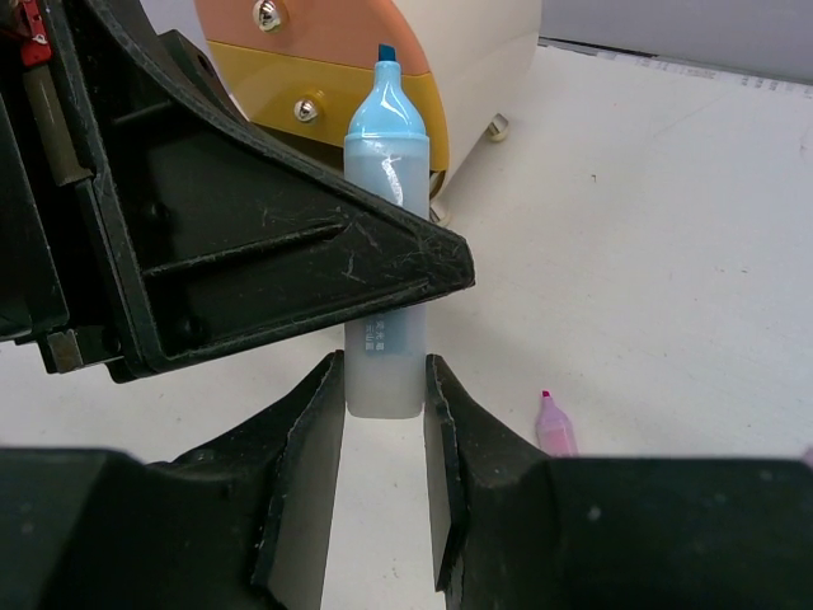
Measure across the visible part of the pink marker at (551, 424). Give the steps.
True size ≈ 2.2 cm
Edges: (537, 427), (569, 421)
Size in pixels = sqrt((569 - 537)^2 + (427 - 421)^2) = 33 px
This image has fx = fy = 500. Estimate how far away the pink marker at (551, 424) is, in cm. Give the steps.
Depth = focal length * true size / size in pixels = 500 * 2.2 / 33 = 33.3 cm
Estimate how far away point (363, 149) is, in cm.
13.1
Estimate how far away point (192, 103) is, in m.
0.119
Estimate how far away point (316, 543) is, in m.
0.103
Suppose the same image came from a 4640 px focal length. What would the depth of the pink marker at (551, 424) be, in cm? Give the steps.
Depth = focal length * true size / size in pixels = 4640 * 2.2 / 33 = 309.3 cm
